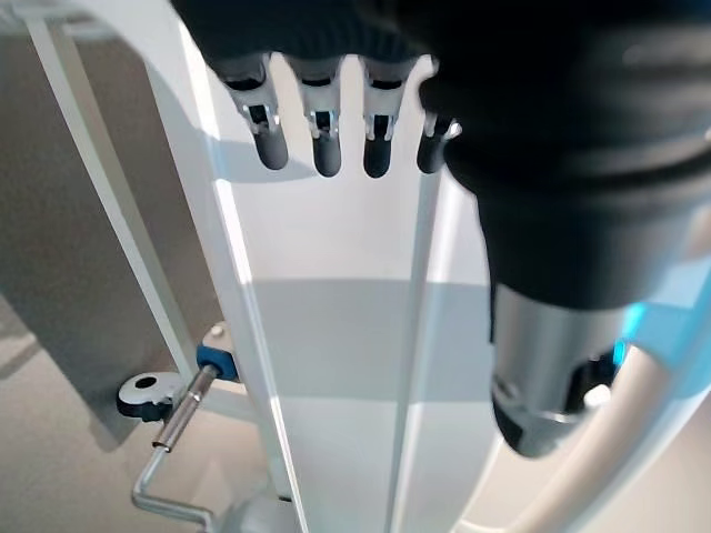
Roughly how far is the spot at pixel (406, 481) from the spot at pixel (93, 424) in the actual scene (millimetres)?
576 mm

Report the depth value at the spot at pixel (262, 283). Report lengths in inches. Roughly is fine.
10 in

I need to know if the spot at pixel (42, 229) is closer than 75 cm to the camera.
yes

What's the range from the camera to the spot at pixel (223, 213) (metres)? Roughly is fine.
0.23 m

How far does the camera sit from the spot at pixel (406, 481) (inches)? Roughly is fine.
14 in

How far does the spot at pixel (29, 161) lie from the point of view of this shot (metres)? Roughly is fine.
0.47 m

